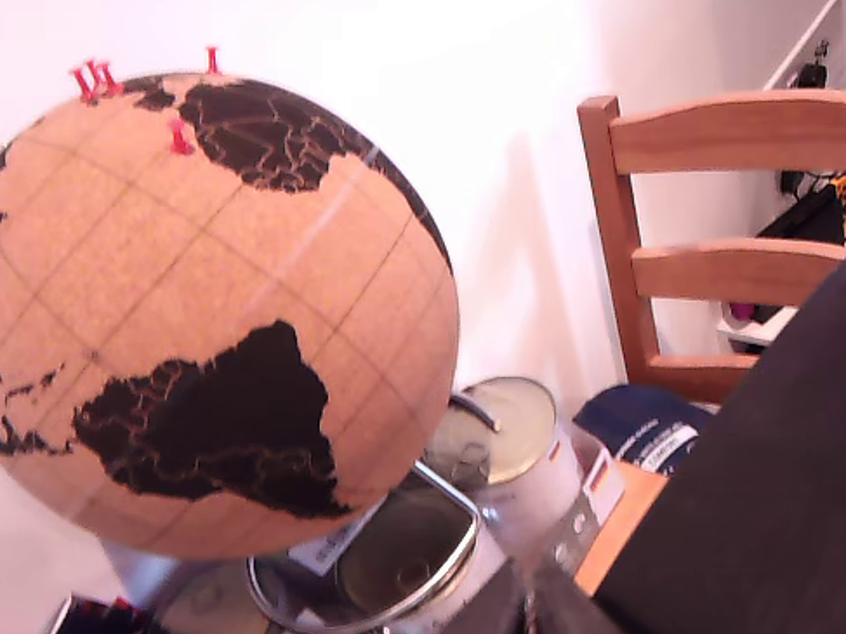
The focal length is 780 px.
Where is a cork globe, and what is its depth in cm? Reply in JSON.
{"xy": [197, 317], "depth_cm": 30.3}
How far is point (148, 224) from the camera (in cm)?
30.0
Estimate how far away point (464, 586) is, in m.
0.49
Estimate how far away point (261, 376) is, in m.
0.32
